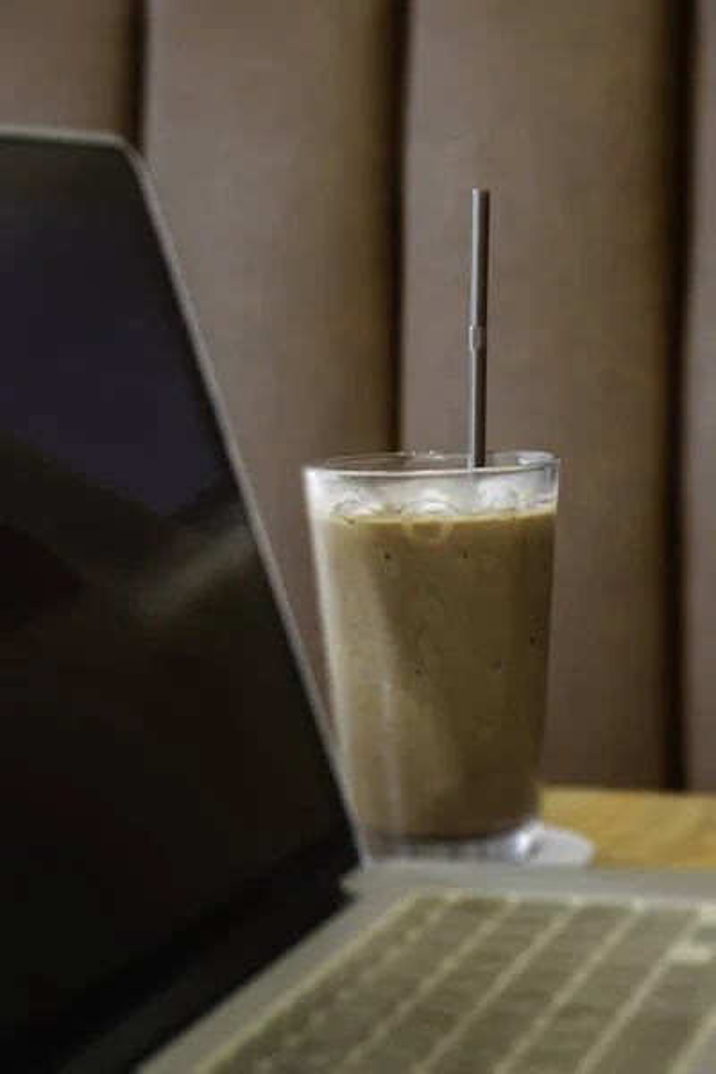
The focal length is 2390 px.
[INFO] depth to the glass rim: 0.789 m
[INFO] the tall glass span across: 0.074 m
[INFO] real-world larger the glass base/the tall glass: the tall glass
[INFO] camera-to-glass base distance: 0.803 m
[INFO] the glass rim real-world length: 0.088 m
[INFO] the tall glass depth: 0.792 m
